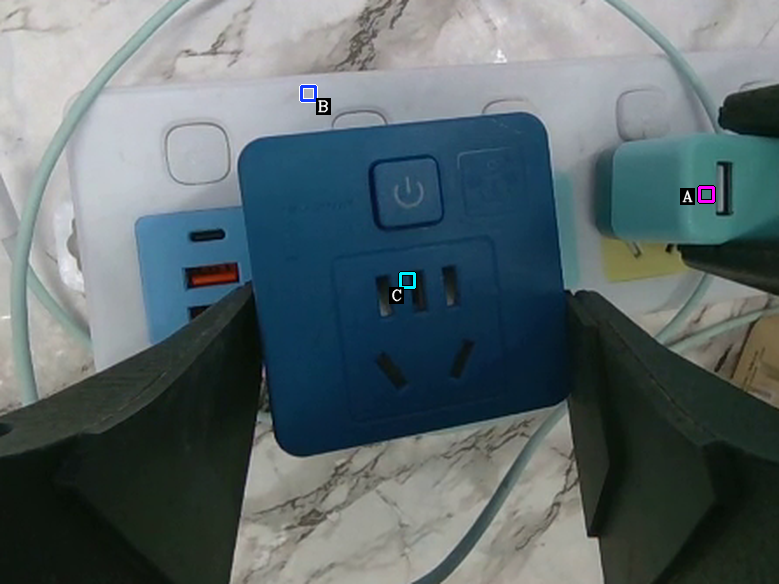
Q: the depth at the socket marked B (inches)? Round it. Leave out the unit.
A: 7
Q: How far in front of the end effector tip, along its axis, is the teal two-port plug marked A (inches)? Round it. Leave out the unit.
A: 1
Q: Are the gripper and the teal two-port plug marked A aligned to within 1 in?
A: no
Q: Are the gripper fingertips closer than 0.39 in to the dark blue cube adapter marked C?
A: no
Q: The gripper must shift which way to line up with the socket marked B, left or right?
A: left
